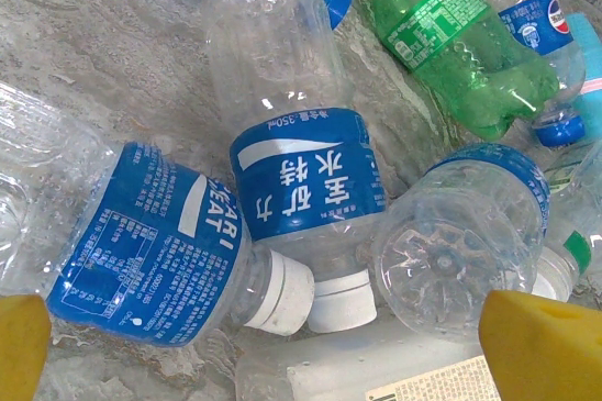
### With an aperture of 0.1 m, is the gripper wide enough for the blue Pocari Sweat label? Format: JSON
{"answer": true}

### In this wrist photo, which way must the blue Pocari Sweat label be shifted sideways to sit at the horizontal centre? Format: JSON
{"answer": "right"}

